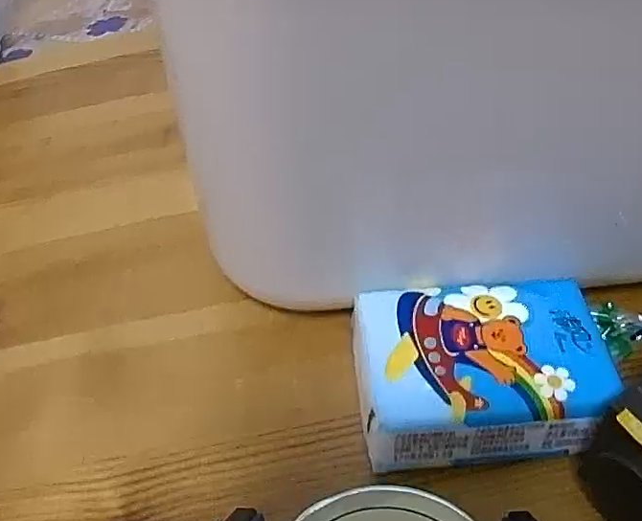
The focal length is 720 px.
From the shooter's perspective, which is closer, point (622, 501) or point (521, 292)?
point (622, 501)

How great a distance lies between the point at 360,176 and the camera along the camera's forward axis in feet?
0.548

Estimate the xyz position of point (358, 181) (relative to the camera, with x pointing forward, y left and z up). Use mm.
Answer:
(167, -9, 19)

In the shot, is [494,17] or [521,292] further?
[521,292]

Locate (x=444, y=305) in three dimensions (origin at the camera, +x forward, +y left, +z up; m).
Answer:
(0.187, -0.032, -0.012)

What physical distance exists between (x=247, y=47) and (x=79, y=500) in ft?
0.393

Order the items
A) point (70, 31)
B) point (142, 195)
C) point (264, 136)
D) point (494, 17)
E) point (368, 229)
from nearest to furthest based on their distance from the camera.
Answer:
point (494, 17), point (264, 136), point (368, 229), point (142, 195), point (70, 31)

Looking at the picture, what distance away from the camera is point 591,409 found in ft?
0.533

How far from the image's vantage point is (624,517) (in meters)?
0.151

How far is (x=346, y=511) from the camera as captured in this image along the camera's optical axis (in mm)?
128

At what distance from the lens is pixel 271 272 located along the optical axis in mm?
195

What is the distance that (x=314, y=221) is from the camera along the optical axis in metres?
0.177

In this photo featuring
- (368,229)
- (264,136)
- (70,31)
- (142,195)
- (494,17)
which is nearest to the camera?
(494,17)

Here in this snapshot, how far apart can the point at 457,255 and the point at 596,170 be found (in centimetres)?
4.3

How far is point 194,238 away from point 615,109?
0.146 m

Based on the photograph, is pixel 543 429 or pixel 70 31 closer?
pixel 543 429

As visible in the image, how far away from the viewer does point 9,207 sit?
10.49 inches

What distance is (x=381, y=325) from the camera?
0.182 meters

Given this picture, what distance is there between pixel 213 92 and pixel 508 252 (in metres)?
0.089

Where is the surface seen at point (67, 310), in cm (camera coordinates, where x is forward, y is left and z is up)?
(22.3, 8.3, -1.5)

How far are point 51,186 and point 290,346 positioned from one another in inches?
5.24

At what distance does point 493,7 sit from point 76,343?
0.508 ft

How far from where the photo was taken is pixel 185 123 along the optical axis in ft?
0.565
